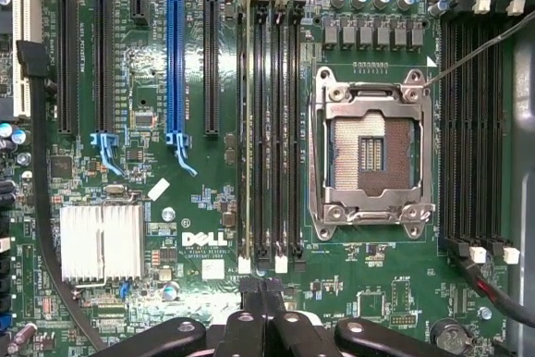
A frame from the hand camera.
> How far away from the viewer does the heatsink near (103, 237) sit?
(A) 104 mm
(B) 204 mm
(B)
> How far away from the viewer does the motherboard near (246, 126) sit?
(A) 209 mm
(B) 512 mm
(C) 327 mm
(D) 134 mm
(A)
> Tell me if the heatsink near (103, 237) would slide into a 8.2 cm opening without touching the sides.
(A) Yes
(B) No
(A)
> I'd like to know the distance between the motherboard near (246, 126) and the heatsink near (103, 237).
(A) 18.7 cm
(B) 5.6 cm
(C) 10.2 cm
(C)
